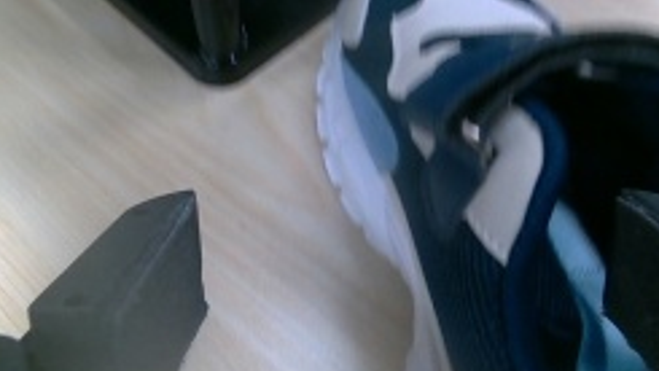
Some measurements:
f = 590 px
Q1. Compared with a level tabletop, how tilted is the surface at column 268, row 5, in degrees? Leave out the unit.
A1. 0

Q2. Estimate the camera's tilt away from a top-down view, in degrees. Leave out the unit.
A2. 28

